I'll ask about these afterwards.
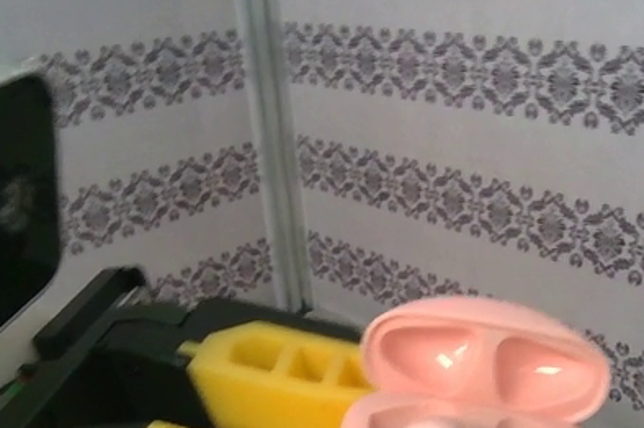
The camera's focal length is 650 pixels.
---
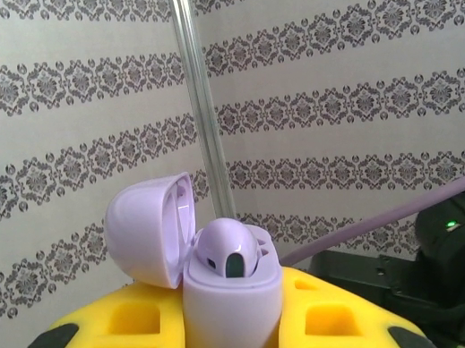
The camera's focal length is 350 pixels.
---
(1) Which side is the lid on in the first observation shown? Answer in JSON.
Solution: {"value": "right"}
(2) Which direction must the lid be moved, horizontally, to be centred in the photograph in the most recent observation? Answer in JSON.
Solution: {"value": "right"}
